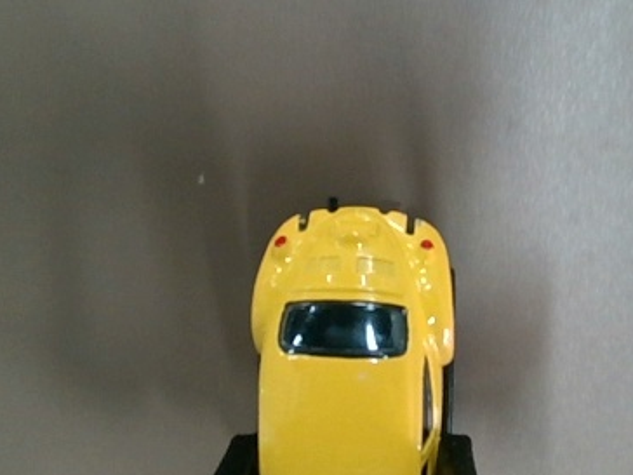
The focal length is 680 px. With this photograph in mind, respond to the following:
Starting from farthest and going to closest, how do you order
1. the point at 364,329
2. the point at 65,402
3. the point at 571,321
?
the point at 65,402 > the point at 571,321 > the point at 364,329

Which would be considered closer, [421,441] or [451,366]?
[421,441]

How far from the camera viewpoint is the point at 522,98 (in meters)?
0.15

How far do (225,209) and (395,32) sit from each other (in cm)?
5.8

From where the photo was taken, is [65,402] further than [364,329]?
Yes

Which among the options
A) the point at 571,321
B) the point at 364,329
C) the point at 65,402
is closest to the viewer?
the point at 364,329

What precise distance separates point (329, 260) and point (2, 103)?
0.291 ft

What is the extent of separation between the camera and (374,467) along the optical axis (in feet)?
0.45

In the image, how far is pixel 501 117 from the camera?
0.15 m

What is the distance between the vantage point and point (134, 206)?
0.17 m

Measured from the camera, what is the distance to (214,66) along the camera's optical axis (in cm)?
15.7

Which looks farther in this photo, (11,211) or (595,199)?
(11,211)

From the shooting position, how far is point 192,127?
0.529 feet

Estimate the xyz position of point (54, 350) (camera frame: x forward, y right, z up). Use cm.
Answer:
(18.1, -6.6, -2.9)

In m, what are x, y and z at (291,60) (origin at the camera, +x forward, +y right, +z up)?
(0.154, -0.006, 0.040)

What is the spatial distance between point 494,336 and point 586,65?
0.07m

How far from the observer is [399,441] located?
0.14 meters

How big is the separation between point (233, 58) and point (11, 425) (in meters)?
0.11

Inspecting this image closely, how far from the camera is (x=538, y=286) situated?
0.16 meters

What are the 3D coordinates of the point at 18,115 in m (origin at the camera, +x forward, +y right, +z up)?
(0.167, -0.070, 0.029)

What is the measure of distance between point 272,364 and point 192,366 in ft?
0.14

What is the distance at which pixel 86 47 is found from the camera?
6.33 inches

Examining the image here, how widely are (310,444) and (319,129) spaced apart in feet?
0.23
